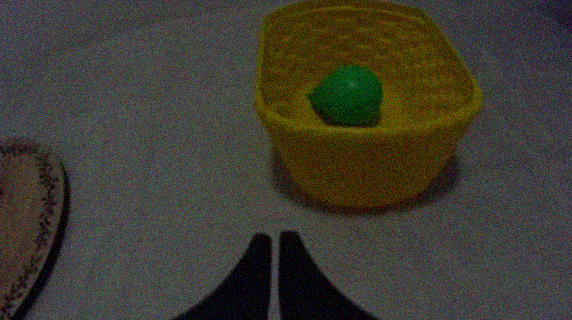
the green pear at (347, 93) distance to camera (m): 0.361
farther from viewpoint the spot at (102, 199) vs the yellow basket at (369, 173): spot at (102, 199)
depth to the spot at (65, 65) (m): 0.534
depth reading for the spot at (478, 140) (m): 0.369
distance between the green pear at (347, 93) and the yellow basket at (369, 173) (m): 0.118
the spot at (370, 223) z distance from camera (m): 0.308
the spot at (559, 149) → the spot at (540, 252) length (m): 0.154
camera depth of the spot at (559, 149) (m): 0.352
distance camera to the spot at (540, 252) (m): 0.271
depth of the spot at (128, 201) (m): 0.335
